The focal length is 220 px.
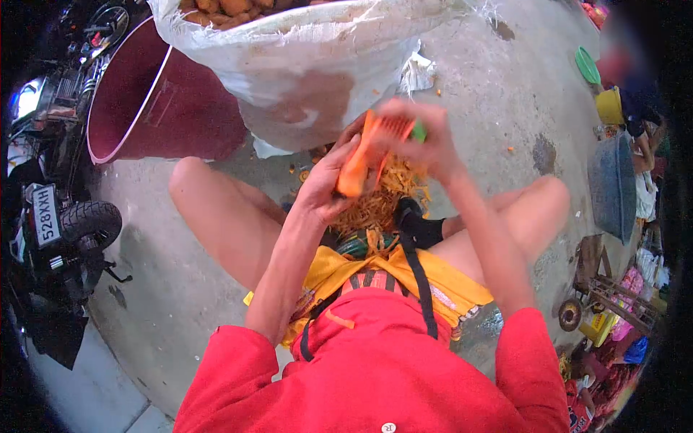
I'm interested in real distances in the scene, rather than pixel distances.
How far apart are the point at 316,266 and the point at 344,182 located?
19.0 centimetres

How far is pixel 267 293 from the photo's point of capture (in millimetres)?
322

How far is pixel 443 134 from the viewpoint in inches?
9.45

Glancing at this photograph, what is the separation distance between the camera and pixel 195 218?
32.6 centimetres

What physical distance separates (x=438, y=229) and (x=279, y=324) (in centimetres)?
46.0

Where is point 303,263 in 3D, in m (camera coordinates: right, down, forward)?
(-0.053, 0.069, 0.328)

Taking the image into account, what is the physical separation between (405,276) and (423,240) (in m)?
0.235

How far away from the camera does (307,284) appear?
38.9cm

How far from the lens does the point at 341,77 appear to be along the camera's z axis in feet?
1.097

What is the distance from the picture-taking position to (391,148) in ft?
0.867

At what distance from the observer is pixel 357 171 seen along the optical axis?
298 mm

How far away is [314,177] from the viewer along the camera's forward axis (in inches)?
11.86

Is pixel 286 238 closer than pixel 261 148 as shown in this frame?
Yes

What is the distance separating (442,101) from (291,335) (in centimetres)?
89.7

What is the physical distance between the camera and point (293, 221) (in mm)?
320

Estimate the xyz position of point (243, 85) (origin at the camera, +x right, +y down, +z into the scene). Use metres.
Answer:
(-0.178, -0.246, 0.336)

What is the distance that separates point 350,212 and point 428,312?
1.579 ft

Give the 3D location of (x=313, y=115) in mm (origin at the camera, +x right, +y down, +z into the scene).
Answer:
(-54, -225, 457)

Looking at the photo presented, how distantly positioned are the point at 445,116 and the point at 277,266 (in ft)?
1.032
